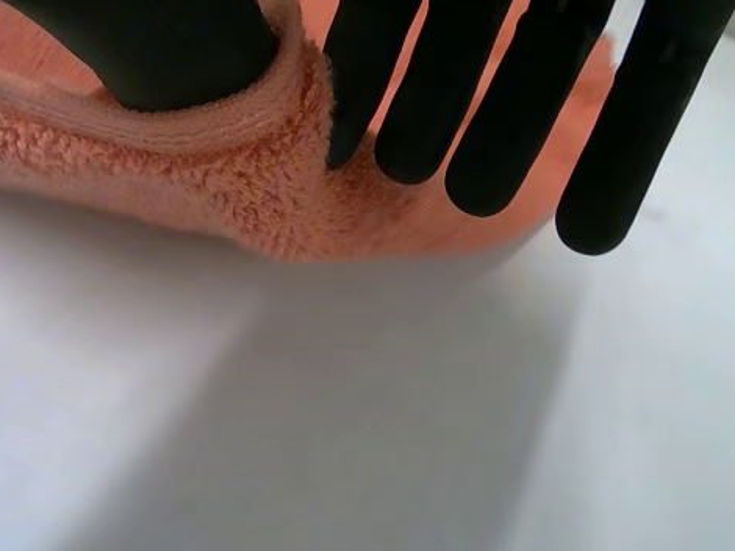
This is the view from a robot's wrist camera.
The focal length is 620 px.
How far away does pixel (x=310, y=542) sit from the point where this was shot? Roughly 13.9cm
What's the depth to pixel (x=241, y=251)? Roughly 18.8cm
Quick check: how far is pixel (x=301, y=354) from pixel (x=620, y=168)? Roughly 9.8cm
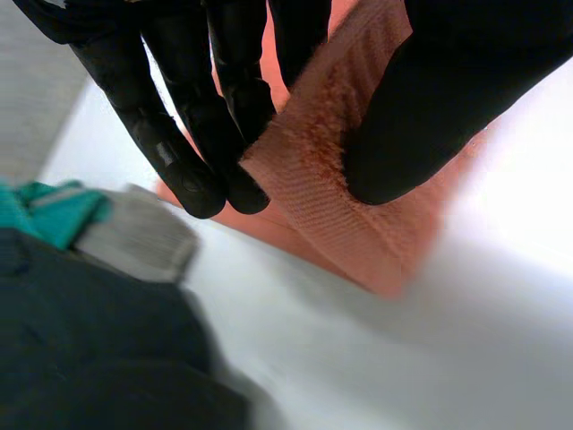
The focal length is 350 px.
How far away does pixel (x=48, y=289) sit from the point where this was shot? Roughly 22.9cm
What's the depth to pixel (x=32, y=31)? Roughly 53.4cm
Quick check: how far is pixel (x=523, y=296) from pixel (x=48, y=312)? Roughly 27.0cm
